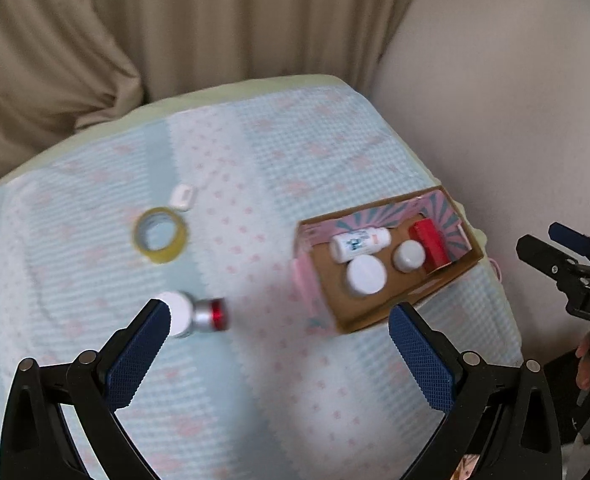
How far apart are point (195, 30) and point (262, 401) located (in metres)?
0.851

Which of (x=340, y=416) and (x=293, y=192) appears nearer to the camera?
(x=340, y=416)

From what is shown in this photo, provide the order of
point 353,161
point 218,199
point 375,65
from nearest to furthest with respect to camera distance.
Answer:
point 218,199
point 353,161
point 375,65

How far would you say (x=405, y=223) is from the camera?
50.8 cm

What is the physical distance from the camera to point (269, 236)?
18.62 inches

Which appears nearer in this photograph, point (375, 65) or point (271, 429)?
point (271, 429)

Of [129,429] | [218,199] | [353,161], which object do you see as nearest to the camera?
[129,429]

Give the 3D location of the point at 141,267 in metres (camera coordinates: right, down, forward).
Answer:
(-0.279, 0.053, 0.411)

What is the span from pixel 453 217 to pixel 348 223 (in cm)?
22.8

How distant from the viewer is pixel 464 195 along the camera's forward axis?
684mm

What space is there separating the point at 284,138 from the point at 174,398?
59.0cm

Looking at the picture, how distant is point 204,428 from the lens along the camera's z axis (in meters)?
0.307

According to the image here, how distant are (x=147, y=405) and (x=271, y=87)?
0.840 metres

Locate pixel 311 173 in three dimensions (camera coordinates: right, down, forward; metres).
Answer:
(0.036, -0.144, 0.548)

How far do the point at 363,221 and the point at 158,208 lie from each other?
1.237 ft

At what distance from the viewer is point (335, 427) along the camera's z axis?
0.331 meters

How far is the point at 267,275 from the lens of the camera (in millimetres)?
440

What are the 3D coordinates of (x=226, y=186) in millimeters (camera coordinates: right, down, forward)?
(-141, -109, 511)

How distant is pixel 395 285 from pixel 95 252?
0.591 metres

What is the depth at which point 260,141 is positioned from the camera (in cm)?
57.7

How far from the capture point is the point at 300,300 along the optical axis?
0.428m

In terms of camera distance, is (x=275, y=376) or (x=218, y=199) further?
(x=218, y=199)

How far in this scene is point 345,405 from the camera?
351 millimetres
